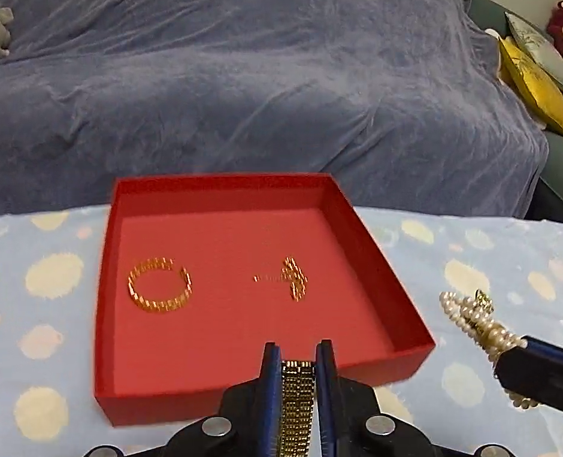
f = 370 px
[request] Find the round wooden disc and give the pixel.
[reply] I'd need a view that shows the round wooden disc, and this one doesn't.
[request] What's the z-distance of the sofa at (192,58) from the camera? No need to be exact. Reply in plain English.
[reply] In camera coordinates, the sofa at (192,58) has a depth of 88 cm.
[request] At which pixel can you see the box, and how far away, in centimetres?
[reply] (220,345), 28 cm
